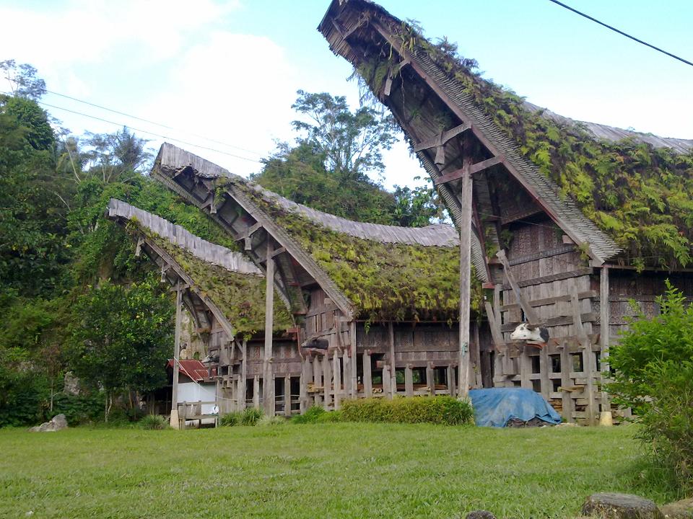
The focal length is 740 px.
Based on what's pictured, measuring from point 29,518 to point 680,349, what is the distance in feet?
20.8

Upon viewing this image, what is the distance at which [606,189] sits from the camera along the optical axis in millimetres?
16297

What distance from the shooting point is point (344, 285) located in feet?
66.0

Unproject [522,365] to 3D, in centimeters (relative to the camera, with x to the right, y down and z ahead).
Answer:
(416, 251, 1738)

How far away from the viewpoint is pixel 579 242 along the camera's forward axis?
15609 millimetres

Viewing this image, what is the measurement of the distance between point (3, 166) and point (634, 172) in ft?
77.6

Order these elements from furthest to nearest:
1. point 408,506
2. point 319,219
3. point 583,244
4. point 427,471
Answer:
point 319,219 → point 583,244 → point 427,471 → point 408,506

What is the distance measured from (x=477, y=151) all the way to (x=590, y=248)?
372cm

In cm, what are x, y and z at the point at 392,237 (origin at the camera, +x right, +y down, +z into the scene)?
(156, -75, 2503)

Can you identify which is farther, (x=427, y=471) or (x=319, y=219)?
(x=319, y=219)

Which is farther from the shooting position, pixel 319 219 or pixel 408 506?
pixel 319 219

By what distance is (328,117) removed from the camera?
4669 centimetres

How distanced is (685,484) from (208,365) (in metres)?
23.9

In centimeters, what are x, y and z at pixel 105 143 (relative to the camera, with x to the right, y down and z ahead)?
(-1753, -846, 5353)

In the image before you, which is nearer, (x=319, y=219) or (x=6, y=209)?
(x=319, y=219)

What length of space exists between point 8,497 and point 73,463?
3246 mm

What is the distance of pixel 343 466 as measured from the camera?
9422 mm

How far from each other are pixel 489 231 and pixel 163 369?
46.9 ft

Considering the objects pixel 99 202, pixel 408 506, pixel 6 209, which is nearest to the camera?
pixel 408 506

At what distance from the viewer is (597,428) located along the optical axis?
13742mm

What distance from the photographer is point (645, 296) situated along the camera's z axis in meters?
16.5

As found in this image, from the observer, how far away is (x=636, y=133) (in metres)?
19.3

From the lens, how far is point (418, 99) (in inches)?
699
